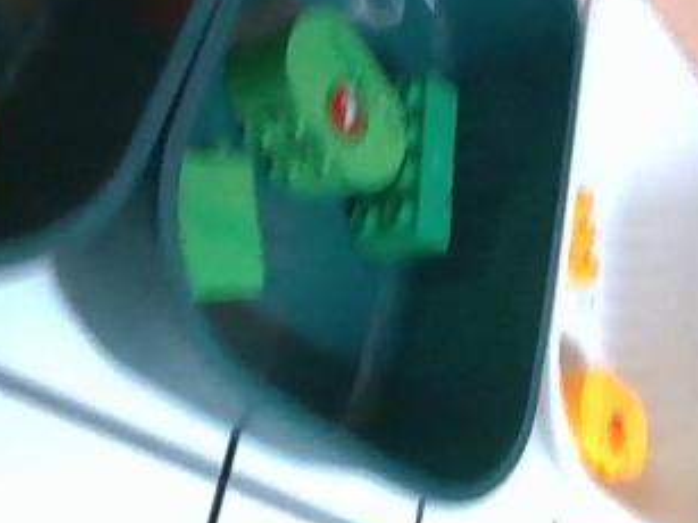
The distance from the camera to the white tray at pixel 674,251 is 19 in.
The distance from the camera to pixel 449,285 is 14 in.
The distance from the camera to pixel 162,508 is 10 in.
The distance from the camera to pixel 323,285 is 13 in.
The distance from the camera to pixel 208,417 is 11 in.
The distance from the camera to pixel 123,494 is 10 in.
